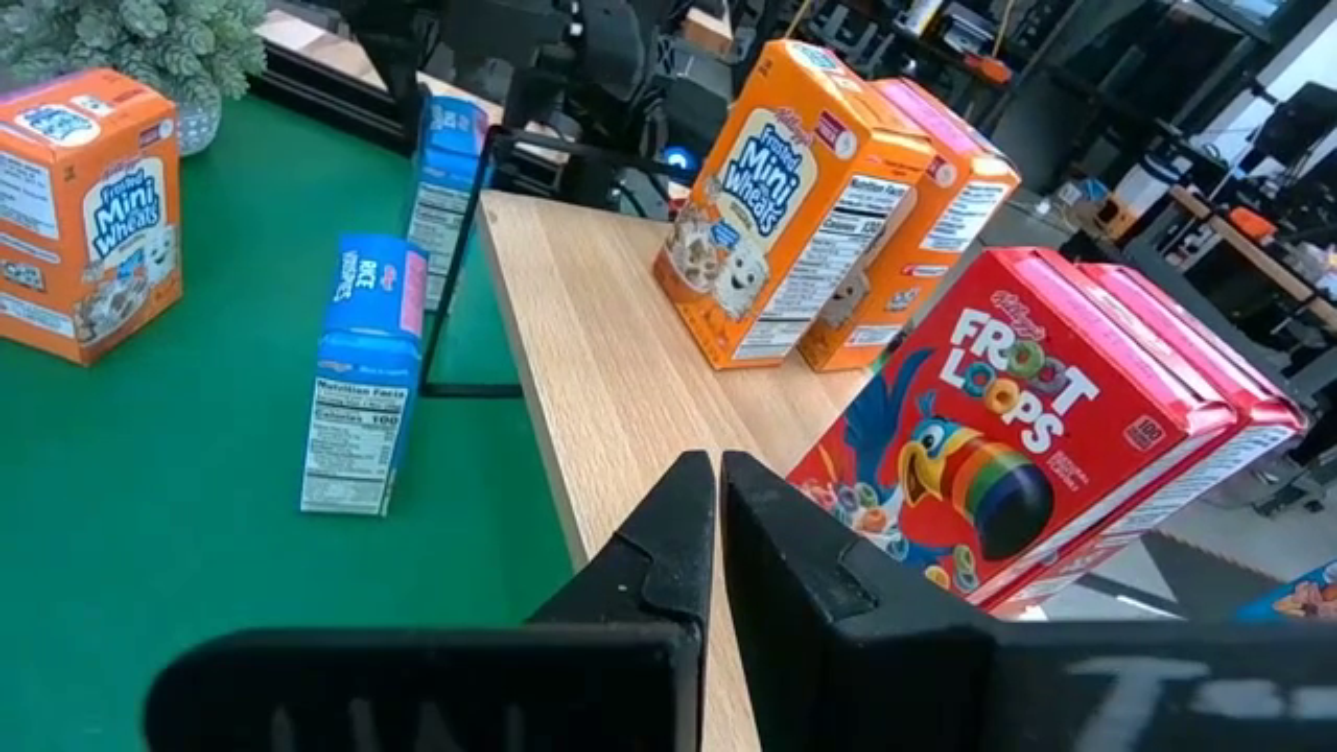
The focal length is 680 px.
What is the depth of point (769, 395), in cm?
31.1
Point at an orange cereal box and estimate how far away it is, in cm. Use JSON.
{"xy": [968, 184], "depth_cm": 27.5}
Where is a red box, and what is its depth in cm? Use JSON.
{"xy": [1018, 420], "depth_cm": 19.4}
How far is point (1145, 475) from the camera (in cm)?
18.0
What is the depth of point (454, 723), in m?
0.037
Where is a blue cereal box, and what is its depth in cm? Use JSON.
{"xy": [368, 356], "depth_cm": 27.0}
